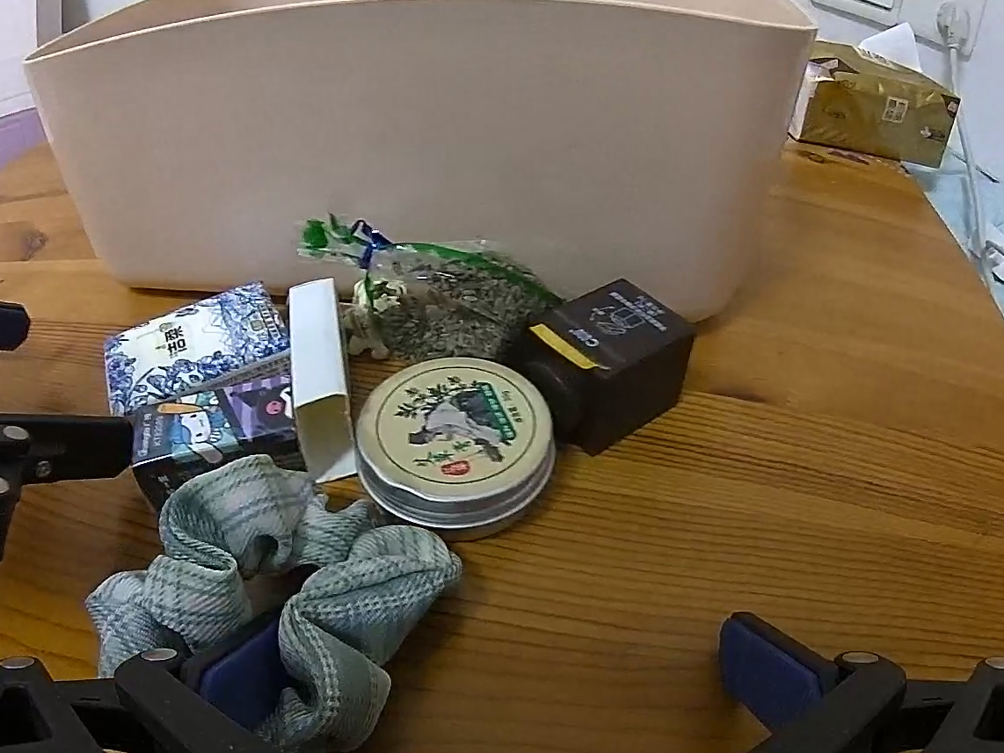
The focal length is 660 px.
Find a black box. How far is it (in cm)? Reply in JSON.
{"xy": [615, 360], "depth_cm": 17.6}
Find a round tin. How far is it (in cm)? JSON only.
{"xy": [457, 430], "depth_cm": 17.3}
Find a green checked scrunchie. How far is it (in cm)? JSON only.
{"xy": [281, 553], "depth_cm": 12.8}
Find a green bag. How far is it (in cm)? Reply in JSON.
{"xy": [440, 290], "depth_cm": 18.1}
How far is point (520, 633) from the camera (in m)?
0.158
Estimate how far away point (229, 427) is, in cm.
16.9
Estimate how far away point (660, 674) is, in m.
0.152
